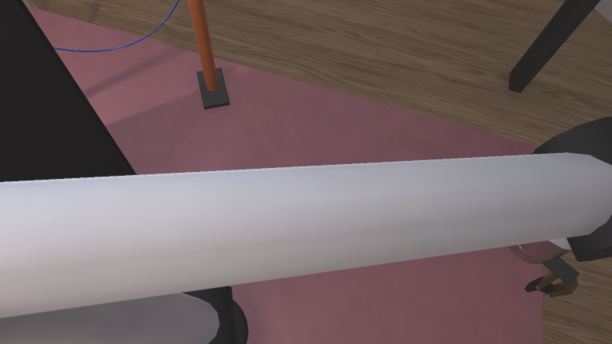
- Compute the depth of the spot at pixel (240, 342) in camera coordinates. Roughly is fine.
- 741 mm
- Estimate the distance between the camera and the spot at pixel (299, 226). Roughly is fine.
- 266 mm
- how far away is the spot at pixel (205, 202) from the camera in this shot
Roughly is fine.
- 253 mm
- Estimate the distance between the camera and the spot at pixel (254, 62). Roughly is fine.
- 1996 mm
- From this vantage point, how far off is the spot at pixel (576, 224)? Roughly is fine.
- 350 mm
- How much distance separates the camera from the spot at pixel (25, 286)? Roughly is fine.
- 221 mm
- Range to the spot at pixel (609, 77)? Roughly is fine.
- 2116 mm
